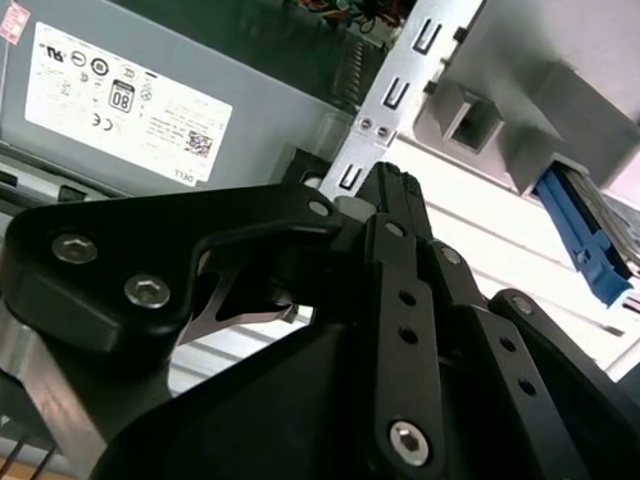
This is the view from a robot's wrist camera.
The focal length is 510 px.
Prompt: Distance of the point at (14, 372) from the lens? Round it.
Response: Close to 8 centimetres.

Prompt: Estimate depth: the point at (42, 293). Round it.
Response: Roughly 7 centimetres from the viewpoint.

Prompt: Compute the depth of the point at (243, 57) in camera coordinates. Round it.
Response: 20 centimetres.

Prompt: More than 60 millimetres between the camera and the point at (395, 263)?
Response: Yes.

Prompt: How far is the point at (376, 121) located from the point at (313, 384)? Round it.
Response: Somewhere around 13 centimetres.

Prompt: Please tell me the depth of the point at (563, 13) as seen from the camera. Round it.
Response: That's 31 centimetres.

